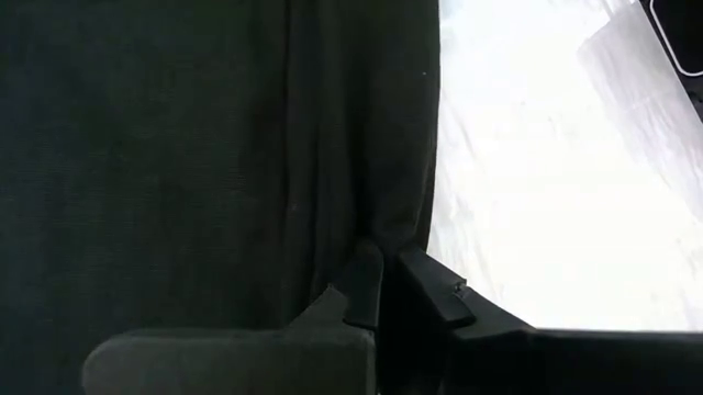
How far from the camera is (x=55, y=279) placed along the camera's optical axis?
118 millimetres

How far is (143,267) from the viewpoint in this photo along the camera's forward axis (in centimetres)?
12.2

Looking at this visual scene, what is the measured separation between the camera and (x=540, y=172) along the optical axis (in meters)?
0.137

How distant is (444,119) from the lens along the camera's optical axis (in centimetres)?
13.2

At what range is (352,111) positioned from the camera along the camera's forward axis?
0.130 m

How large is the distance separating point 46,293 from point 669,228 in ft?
0.778

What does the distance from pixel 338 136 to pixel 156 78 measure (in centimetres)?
7.1

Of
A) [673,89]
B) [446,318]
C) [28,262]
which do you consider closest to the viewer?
[446,318]

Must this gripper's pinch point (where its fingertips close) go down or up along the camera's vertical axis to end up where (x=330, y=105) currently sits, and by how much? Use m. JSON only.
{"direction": "up", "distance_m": 0.054}

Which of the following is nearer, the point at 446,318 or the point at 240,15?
the point at 446,318

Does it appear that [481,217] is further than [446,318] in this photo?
Yes

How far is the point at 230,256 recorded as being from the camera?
0.125 m

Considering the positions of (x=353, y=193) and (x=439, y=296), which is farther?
(x=353, y=193)

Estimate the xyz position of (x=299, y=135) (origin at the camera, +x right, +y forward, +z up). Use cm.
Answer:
(-2.0, 13.1, 2.4)

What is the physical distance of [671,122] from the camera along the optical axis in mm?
156

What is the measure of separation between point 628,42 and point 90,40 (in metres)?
0.222

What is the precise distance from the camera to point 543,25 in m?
0.148

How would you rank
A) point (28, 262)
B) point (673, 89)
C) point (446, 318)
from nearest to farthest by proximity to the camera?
point (446, 318) → point (28, 262) → point (673, 89)

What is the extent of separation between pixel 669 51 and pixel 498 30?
0.087m

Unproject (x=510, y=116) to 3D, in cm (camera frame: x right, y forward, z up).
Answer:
(6.1, 13.8, 3.3)

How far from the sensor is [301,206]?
12.7 centimetres

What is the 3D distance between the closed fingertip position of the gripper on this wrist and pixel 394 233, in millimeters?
14

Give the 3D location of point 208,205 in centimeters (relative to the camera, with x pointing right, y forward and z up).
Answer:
(-5.2, 12.7, -0.2)

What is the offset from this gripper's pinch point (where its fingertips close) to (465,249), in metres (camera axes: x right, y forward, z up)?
(0.029, 0.017, 0.002)

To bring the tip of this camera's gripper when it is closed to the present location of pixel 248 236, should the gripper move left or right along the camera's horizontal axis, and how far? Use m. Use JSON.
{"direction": "left", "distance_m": 0.048}

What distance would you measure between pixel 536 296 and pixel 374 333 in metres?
0.094
